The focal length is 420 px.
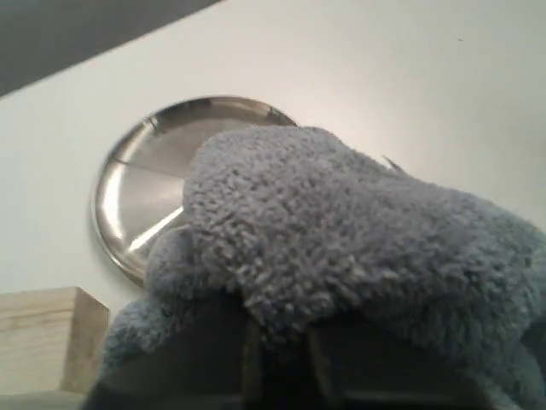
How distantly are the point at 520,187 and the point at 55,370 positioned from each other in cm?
48.3

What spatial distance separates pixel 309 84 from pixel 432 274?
0.522 m

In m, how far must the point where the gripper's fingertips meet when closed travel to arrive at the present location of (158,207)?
0.382

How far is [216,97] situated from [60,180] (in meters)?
0.216

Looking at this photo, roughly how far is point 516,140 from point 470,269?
504 mm

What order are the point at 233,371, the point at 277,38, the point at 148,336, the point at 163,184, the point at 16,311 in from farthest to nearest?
the point at 277,38 → the point at 163,184 → the point at 16,311 → the point at 148,336 → the point at 233,371

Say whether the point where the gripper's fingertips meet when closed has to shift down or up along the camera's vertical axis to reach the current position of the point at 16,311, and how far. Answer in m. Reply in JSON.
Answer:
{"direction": "down", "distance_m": 0.065}

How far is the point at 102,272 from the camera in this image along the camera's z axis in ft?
1.444

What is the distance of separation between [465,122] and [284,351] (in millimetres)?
517

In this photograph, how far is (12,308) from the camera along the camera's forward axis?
32.7 centimetres

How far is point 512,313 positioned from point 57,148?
0.563 metres

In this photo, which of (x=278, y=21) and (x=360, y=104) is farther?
(x=278, y=21)

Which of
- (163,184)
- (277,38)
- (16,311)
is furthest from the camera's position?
(277,38)

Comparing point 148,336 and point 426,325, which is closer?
point 426,325

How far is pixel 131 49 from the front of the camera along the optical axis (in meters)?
0.637

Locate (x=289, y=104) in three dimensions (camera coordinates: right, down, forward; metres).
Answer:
(0.024, -0.108, 0.557)

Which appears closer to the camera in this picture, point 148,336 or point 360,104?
point 148,336

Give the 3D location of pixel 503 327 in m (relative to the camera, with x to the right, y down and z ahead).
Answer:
(0.043, 0.026, 0.078)

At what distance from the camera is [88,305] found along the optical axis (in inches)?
14.21

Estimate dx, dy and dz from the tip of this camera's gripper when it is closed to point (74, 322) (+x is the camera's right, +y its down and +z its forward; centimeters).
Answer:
(-15.7, 7.6, 21.4)

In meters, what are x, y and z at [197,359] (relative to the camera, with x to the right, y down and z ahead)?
(-0.011, 0.026, 0.063)

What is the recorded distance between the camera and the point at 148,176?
0.502 m

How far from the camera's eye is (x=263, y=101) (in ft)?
1.847

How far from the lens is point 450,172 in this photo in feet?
1.597

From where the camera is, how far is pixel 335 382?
2.35 inches

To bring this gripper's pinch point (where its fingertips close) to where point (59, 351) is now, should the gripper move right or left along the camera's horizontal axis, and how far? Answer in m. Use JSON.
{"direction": "left", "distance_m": 0.160}

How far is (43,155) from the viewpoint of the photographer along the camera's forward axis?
0.533m
